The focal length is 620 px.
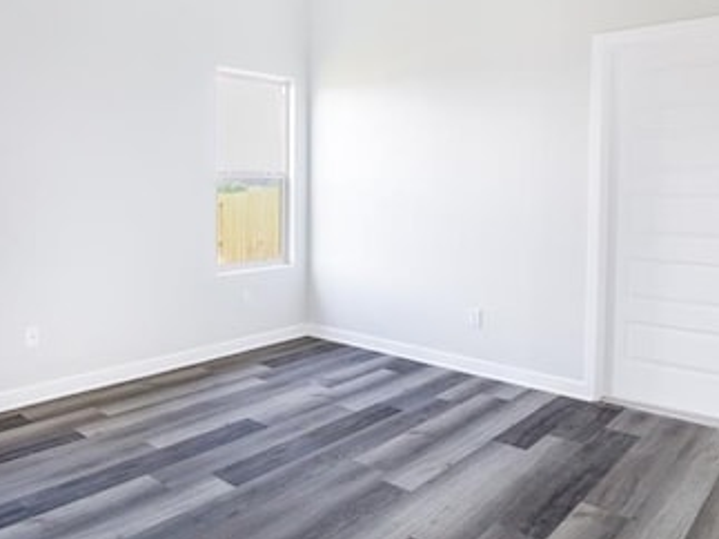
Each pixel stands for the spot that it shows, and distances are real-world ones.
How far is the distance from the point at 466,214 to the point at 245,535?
275cm

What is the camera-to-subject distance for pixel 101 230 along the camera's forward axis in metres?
3.96

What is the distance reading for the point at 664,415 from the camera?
3922 millimetres

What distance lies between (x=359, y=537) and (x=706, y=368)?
2390mm

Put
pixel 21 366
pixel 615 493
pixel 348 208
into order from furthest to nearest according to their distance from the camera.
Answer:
pixel 348 208 → pixel 21 366 → pixel 615 493

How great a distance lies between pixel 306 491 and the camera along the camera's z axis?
286 centimetres

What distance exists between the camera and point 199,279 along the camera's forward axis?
15.2 ft

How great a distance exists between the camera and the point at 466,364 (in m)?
4.64

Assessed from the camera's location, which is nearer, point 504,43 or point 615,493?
point 615,493

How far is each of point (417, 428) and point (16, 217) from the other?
2.62m

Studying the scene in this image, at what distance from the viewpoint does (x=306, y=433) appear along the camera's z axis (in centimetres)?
348

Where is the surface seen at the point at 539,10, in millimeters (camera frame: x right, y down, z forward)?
(1151, -1696, 4021)

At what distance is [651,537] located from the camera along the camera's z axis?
8.62ft

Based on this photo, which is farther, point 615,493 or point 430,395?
point 430,395

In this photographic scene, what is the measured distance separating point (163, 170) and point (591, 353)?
3.07m

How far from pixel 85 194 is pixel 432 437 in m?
2.57

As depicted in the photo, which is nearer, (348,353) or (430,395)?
(430,395)

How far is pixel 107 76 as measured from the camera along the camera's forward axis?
12.6ft

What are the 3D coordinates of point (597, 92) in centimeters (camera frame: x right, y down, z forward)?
(143, -110, 386)

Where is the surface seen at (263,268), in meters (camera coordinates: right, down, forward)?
(-0.82, -0.03, 5.17)

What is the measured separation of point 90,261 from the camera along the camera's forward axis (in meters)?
3.92

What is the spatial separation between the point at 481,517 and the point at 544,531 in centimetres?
24

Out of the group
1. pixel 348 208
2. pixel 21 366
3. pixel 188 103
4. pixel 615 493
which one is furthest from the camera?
pixel 348 208
